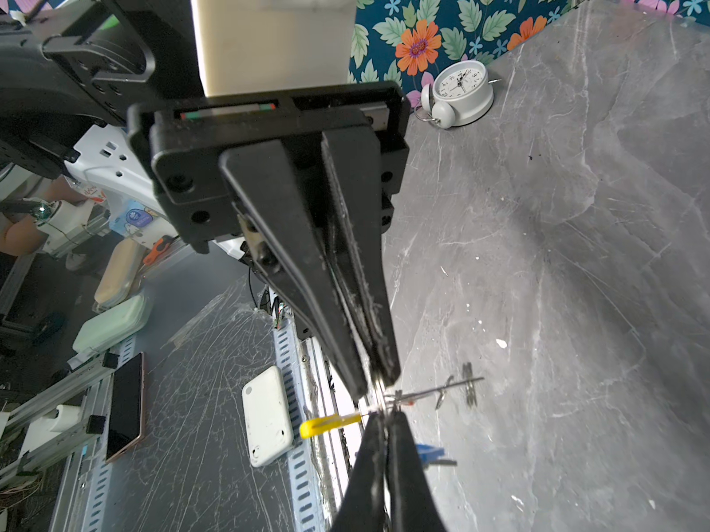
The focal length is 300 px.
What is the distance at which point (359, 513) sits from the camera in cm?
5.9

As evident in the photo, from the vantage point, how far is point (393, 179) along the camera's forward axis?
0.478 feet

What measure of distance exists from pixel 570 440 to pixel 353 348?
330mm

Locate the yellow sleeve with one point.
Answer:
(331, 424)

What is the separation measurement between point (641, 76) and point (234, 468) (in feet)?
2.747

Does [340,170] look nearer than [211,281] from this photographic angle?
Yes

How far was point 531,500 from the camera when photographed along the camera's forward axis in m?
0.285

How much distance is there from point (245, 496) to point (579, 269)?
0.517 meters

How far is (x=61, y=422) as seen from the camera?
2.175 ft

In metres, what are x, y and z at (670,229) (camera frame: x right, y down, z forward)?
(0.381, -0.041, 0.321)

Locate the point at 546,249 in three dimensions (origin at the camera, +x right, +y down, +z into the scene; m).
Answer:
(0.260, -0.021, 0.380)

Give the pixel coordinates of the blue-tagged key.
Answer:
(427,453)

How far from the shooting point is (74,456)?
0.620 m

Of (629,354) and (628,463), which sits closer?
(628,463)

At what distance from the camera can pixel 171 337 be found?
64.4 centimetres

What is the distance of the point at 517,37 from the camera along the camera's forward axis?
2.112ft

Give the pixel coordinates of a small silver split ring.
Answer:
[381,399]

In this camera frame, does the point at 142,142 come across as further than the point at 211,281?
No

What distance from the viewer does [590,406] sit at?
0.958 ft

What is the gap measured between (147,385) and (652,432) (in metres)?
0.757
